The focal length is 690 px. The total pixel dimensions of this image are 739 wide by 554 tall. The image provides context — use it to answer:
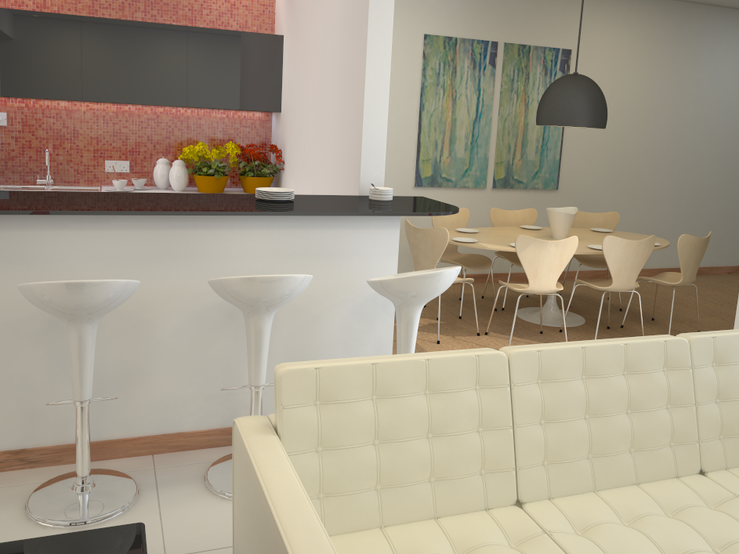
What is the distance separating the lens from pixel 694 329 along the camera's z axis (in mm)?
6171

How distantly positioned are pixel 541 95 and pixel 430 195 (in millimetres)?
1626

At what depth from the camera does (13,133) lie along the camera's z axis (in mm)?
5661

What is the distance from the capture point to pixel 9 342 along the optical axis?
3111 mm

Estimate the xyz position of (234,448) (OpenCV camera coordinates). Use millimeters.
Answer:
(-412, 523, 2160)

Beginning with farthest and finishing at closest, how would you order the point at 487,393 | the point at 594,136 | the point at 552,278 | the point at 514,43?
the point at 594,136 → the point at 514,43 → the point at 552,278 → the point at 487,393

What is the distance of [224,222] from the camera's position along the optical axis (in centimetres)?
332

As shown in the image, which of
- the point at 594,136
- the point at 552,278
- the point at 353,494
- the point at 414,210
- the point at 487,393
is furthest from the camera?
the point at 594,136

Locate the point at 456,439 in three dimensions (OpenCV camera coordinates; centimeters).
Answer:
(28, 52, 225)

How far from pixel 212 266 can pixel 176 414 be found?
29.6 inches

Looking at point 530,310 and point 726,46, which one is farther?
point 726,46

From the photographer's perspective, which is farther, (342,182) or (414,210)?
(342,182)

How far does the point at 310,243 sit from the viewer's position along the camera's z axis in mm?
3489

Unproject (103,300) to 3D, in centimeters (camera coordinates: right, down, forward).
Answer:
(-103, 9, 270)

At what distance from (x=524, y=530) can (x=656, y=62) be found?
6.94 metres

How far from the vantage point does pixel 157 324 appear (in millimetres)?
3318

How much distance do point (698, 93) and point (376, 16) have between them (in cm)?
558

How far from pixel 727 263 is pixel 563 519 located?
25.0 feet

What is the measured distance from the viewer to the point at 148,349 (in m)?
3.33

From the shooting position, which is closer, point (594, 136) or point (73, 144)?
point (73, 144)

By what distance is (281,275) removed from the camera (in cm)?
287

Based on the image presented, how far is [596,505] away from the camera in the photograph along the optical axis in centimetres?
234

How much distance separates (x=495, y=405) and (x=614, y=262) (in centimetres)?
344
